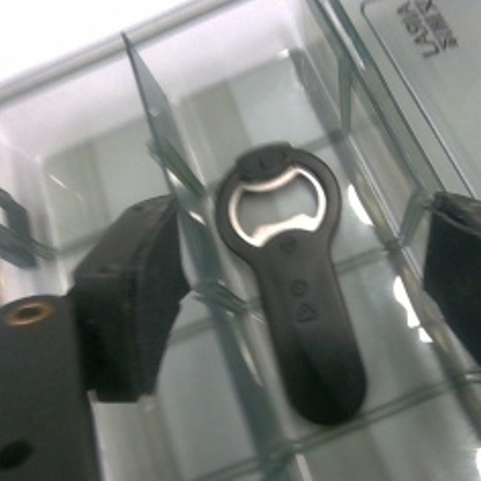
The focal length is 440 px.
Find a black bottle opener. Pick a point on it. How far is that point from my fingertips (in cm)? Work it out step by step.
Where the fingertips would meet: at (307, 270), depth ≈ 11.2 cm
Black bottle opener: at (286, 247), depth ≈ 15.5 cm
Ahead = object depth - fingertip depth = 15.5 - 11.2 = 4.3 cm
Right of the fingertips ≈ -0.4 cm
Down from the fingertips ≈ -0.5 cm
Straight-line distance = √(ahead² + right² + down²) = √(4.3² + (-0.4)² + (-0.5)²) = 4.3 cm
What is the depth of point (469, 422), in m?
0.14
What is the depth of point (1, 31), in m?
0.23
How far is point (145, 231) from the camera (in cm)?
8.6
